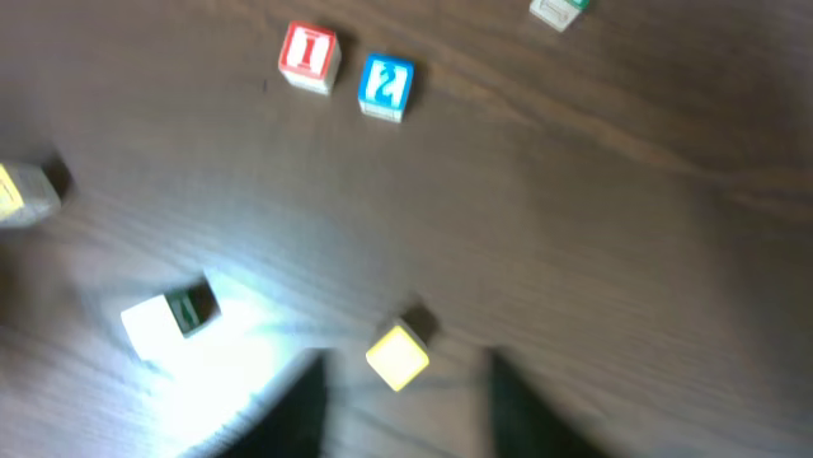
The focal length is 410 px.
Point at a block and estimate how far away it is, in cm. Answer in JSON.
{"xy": [388, 74], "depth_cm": 25.8}
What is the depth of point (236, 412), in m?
0.290
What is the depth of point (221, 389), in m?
0.289
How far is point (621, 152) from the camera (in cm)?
29.3
